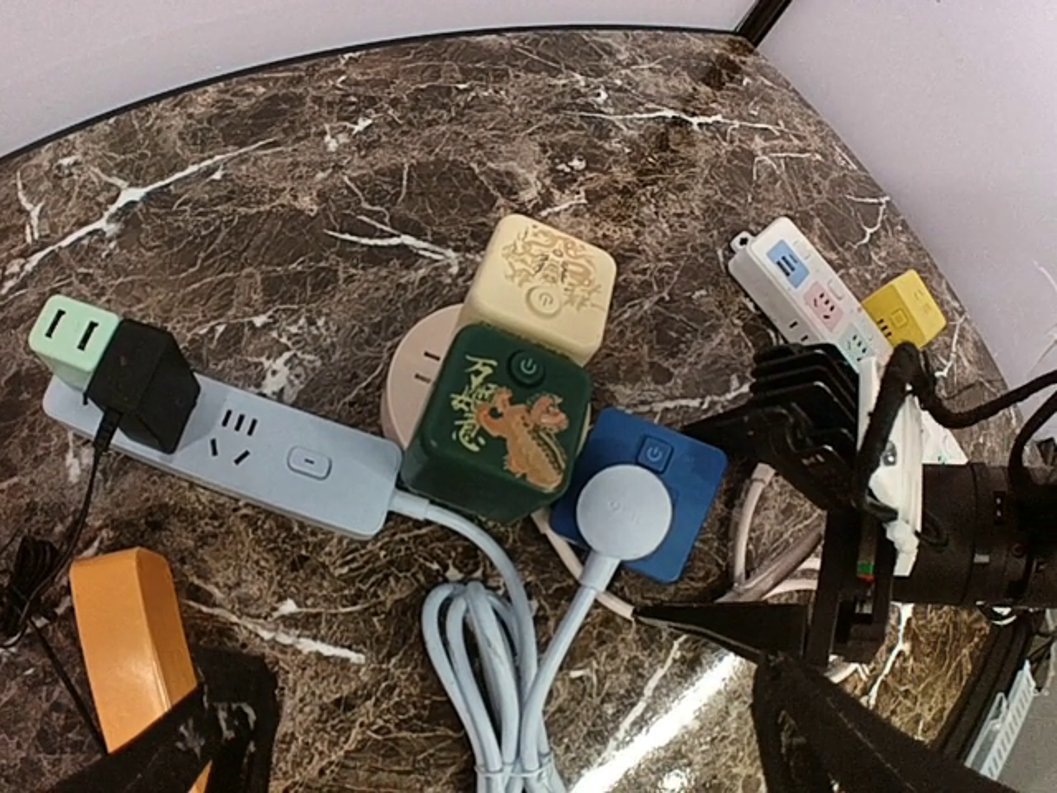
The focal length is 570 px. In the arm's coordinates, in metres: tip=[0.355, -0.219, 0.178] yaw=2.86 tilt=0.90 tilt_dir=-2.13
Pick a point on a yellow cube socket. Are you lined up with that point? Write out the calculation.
Yellow cube socket: pixel (540, 288)
Spot straight below the gripper: (407, 666)
Offset right in the image ≈ 0.033 m
Offset up in the image ≈ 0.144 m
Image right, in the arm's axes = (cos(yaw), sin(yaw)) = (cos(2.86), sin(2.86)) = (-0.961, 0.278)
Image up, in the arm's axes = (-sin(yaw), cos(yaw)) = (-0.278, -0.961)
Move = offset right * image right + offset up * image up = 0.033 * (-0.961, 0.278) + 0.144 * (-0.278, -0.961) = (-0.072, -0.129) m
Target = tip + move = (0.355, -0.219) + (-0.072, -0.129) = (0.283, -0.348) m
Distance to move = sqrt((-0.072)^2 + (-0.129)^2) = 0.148 m
Lined up (within 0.02 m)? 0.148 >= 0.02, so no
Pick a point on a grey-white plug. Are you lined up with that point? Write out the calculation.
Grey-white plug: pixel (625, 504)
Spot straight below the gripper: (407, 666)
Offset right in the image ≈ 0.068 m
Offset up in the image ≈ 0.061 m
Image right, in the arm's axes = (cos(yaw), sin(yaw)) = (cos(2.86), sin(2.86)) = (-0.961, 0.278)
Image up, in the arm's axes = (-sin(yaw), cos(yaw)) = (-0.278, -0.961)
Move = offset right * image right + offset up * image up = 0.068 * (-0.961, 0.278) + 0.061 * (-0.278, -0.961) = (-0.082, -0.040) m
Target = tip + move = (0.355, -0.219) + (-0.082, -0.040) = (0.273, -0.259) m
Distance to move = sqrt((-0.082)^2 + (-0.040)^2) = 0.091 m
Lined up (within 0.02 m)? 0.091 >= 0.02, so no
